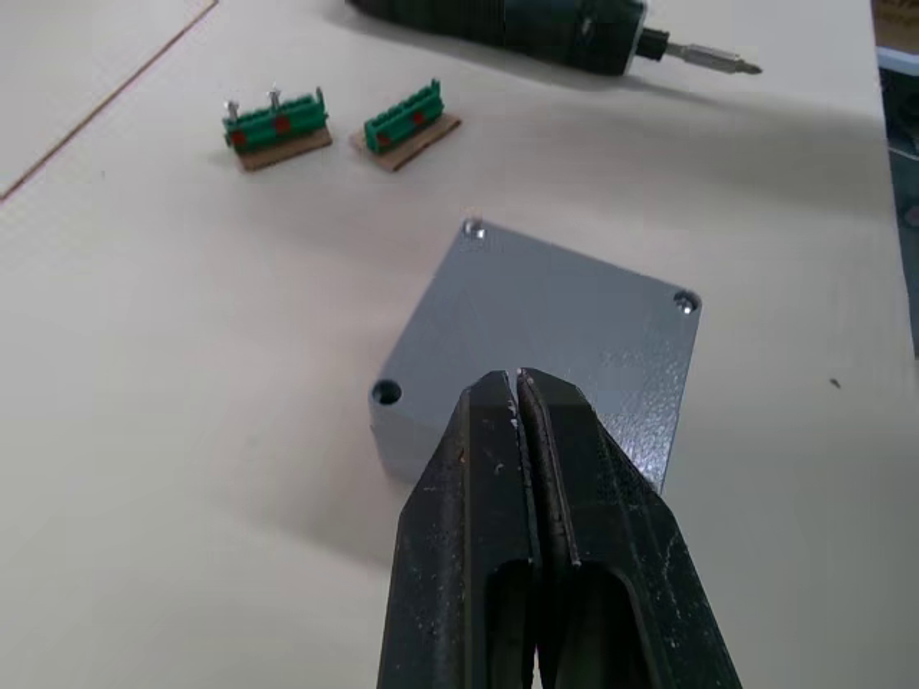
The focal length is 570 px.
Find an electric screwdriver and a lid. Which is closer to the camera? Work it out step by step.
Electric screwdriver: pixel (532, 22), depth ≈ 30.4 cm
Lid: pixel (553, 338), depth ≈ 15.7 cm
Depths: 15.7 < 30.4
Closer: lid
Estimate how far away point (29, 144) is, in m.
0.27
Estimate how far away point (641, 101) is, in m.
0.31
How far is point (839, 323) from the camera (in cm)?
24.1
